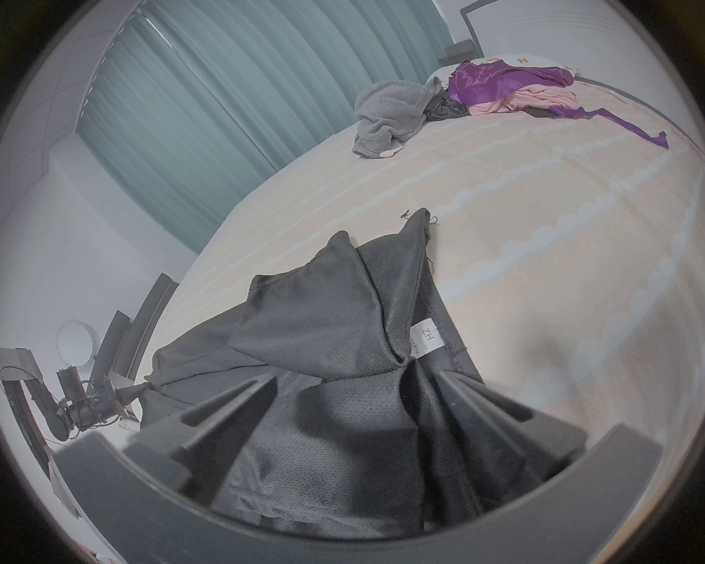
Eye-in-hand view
Say the depth of point (474, 161). No need to be exact.
=> roughly 0.18 metres
Depth reading at point (313, 271)? No need to be exact.
=> roughly 0.18 metres
Point (308, 138) and point (364, 270): which one is nearer to the camera?
=> point (364, 270)
depth from camera for point (373, 166)
No need to be exact.
=> roughly 0.30 metres
From this vantage point, how far off is point (216, 208)? No need to be exact.
=> roughly 1.67 metres
